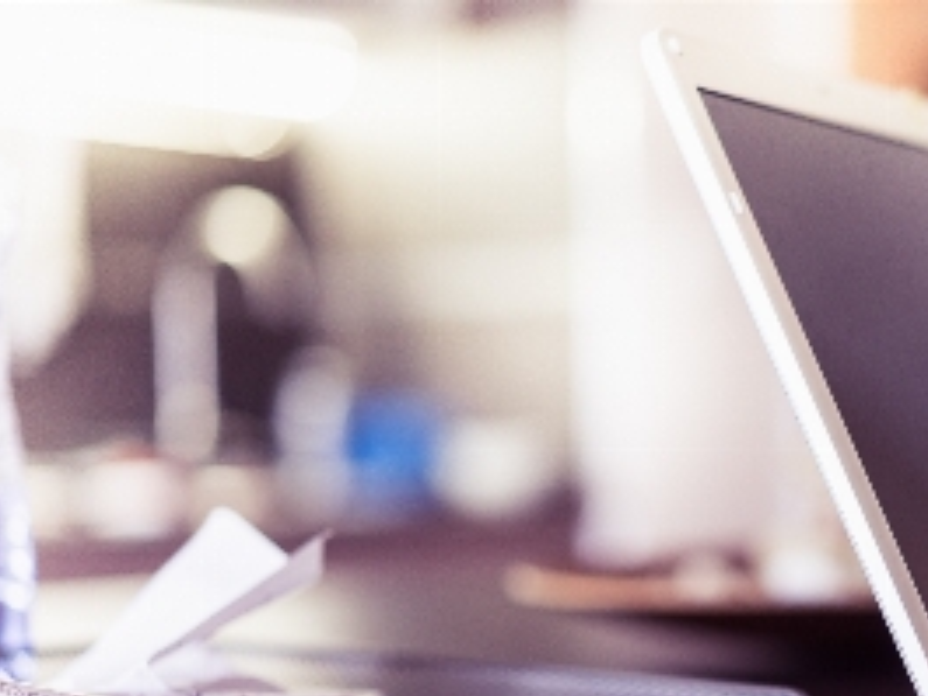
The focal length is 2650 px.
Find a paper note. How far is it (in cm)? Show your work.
Pixel: (190, 603)
Opposite edges: (57, 687), (320, 540)
Span in pixels = √((320 - 57)² + (687 - 540)²) = 301 px
True span ≈ 8.1 cm
Depth = focal length · true span / span in pixels = 2650 · 8.1 / 301 = 71.3 cm
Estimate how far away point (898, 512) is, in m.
0.70
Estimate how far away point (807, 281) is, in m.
0.72
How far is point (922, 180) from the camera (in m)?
0.82
